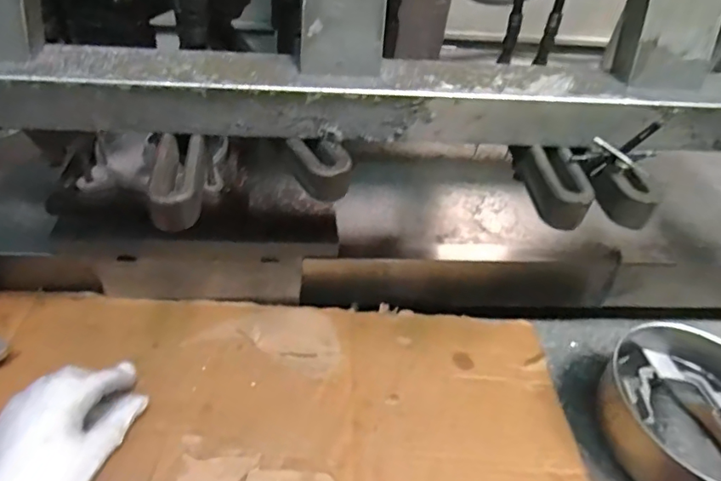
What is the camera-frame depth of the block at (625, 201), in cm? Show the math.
Edges: (603, 168), (649, 221)
True size across the line of sight ≈ 4.8 cm
Apparent size = sqrt((649 - 603)^2 + (221 - 168)^2) = 70 px
Focal length ≈ 510 px
Depth = focal length * true size / apparent size = 510 * 4.8 / 70 = 35.0 cm
